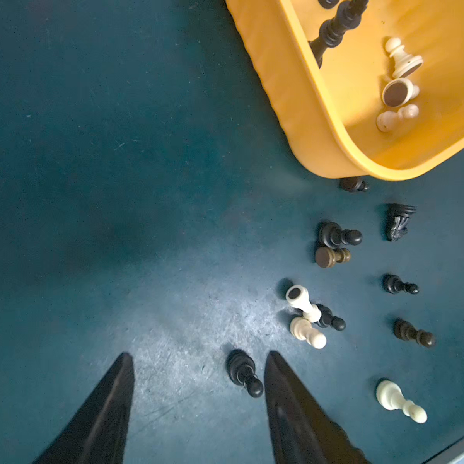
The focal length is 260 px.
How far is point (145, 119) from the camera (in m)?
0.19
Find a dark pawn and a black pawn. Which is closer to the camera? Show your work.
Dark pawn: at (241, 366), depth: about 18.8 cm
Black pawn: at (395, 285), depth: about 22.2 cm
Compare the depths: 18.8 < 22.2
Closer to the camera: dark pawn
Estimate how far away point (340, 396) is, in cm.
21.6
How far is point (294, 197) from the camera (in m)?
0.21
